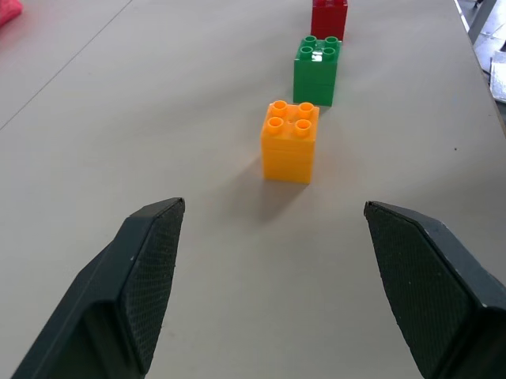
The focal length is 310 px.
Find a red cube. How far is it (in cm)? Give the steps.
Location: (330, 17)
Opposite edges: (312, 18), (345, 21)
Size in pixels = √((345 − 312)² + (21 − 18)²) = 33 px
Actual size ≈ 3.1 cm
Depth = focal length × actual size ÷ size in pixels = 310 × 3.1 ÷ 33 = 29.1 cm
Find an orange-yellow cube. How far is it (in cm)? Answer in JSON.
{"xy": [290, 141], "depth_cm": 17.7}
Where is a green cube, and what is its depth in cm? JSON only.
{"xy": [316, 70], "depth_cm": 22.7}
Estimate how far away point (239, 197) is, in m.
0.196
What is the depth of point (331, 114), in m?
0.233
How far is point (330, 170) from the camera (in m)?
0.200
